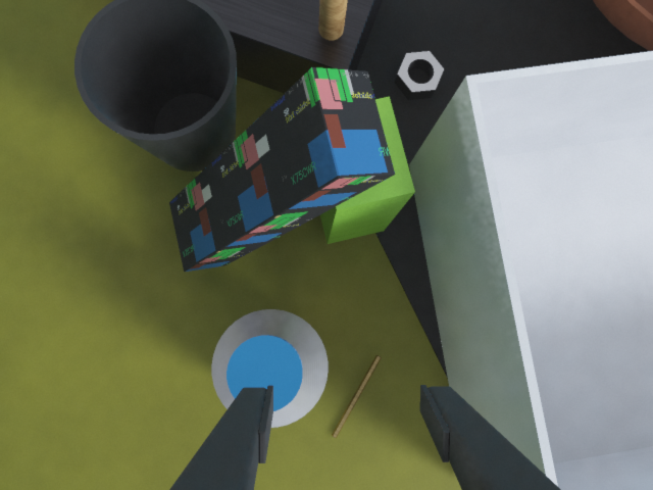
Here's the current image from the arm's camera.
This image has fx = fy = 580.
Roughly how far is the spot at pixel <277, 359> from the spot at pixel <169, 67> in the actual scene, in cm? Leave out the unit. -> 20
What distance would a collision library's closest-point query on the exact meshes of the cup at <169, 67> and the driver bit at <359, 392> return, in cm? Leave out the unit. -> 15
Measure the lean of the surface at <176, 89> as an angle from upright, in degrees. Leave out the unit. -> 7
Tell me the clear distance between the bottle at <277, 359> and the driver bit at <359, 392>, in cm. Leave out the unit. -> 2
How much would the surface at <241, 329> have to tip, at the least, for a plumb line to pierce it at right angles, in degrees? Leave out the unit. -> 61
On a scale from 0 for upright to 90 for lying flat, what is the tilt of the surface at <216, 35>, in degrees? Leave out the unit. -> 8
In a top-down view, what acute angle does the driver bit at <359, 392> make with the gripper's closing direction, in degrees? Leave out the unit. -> 59
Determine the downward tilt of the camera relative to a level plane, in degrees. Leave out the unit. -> 81
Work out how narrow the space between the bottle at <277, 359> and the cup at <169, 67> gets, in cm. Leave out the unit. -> 9
